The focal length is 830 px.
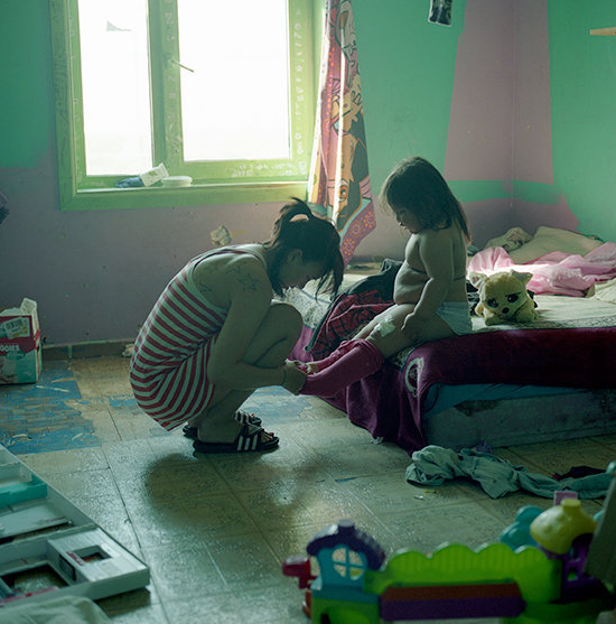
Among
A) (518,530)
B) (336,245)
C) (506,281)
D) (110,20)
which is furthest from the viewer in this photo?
(110,20)

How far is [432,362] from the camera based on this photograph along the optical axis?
2.52m

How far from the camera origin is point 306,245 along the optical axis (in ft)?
7.75

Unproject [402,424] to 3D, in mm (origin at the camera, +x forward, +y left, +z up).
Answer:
(2631, -300, -355)

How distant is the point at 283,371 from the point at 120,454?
0.59 m

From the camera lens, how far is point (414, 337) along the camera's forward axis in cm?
268

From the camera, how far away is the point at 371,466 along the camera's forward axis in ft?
8.14

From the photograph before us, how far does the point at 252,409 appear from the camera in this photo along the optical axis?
10.1 ft

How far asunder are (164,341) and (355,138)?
72.2 inches

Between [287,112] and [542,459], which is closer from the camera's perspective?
[542,459]

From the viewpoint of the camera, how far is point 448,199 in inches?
105

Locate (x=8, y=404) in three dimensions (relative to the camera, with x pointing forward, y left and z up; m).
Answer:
(3.18, 1.15, -0.36)

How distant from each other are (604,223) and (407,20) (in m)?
1.45

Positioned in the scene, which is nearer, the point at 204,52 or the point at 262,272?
the point at 262,272

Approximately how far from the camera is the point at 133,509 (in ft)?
7.17

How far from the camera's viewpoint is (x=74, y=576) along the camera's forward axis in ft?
5.80

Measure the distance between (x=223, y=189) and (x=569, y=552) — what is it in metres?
3.00

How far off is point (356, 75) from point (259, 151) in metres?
0.70

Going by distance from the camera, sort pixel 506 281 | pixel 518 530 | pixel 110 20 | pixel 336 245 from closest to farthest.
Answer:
pixel 518 530, pixel 336 245, pixel 506 281, pixel 110 20

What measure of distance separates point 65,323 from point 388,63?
2.09 metres

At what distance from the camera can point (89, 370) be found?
375 centimetres

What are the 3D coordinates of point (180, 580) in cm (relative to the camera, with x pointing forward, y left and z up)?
(181, 28, -58)
